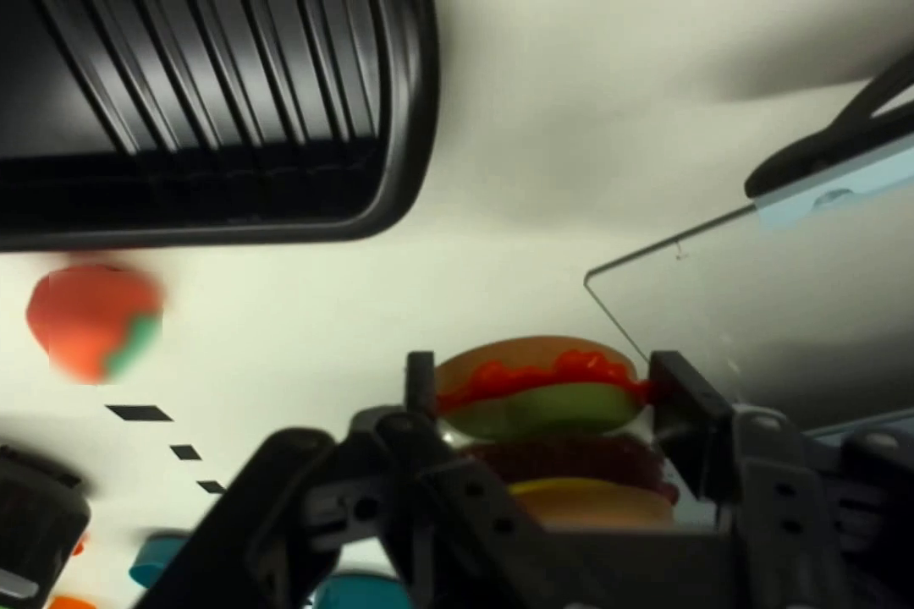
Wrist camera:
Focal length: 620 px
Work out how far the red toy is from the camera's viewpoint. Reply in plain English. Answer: The distance between the lens and the red toy is 0.275 metres.
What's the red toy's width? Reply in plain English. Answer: The real-world width of the red toy is close to 0.054 metres.
